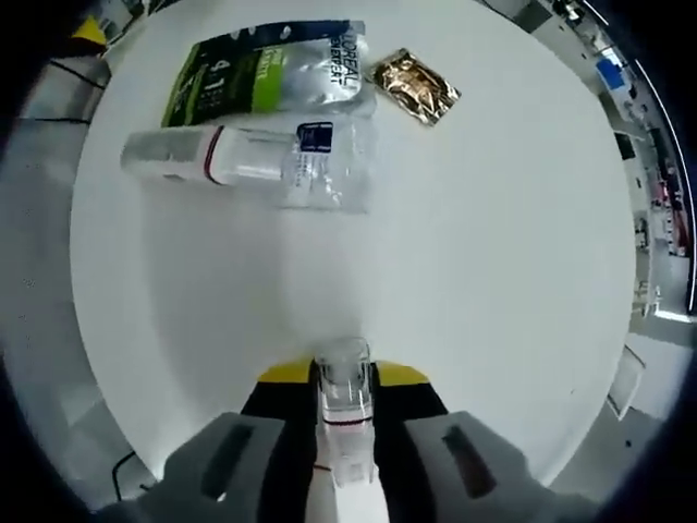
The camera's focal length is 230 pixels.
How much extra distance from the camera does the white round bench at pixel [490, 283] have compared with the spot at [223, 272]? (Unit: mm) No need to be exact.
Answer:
22 millimeters
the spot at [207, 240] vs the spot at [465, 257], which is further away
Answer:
The spot at [465, 257]
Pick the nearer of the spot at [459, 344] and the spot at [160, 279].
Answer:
The spot at [160, 279]
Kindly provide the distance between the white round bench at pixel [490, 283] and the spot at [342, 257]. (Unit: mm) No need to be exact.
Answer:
111 millimeters
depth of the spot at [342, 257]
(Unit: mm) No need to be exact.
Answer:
130 millimeters
